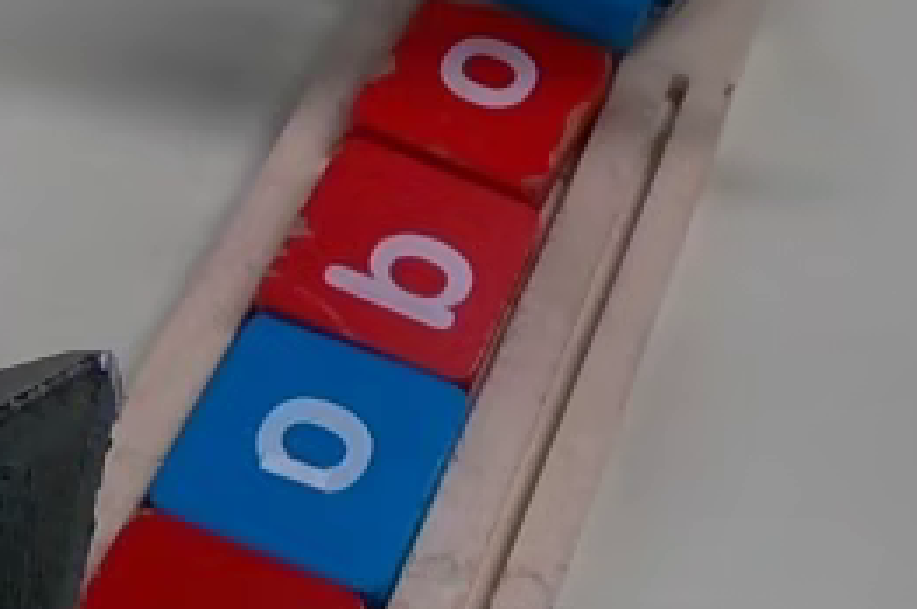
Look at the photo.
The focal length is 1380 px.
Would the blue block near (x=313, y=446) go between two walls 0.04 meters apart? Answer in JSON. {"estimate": true}
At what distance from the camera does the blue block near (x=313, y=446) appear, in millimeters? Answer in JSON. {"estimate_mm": 164}
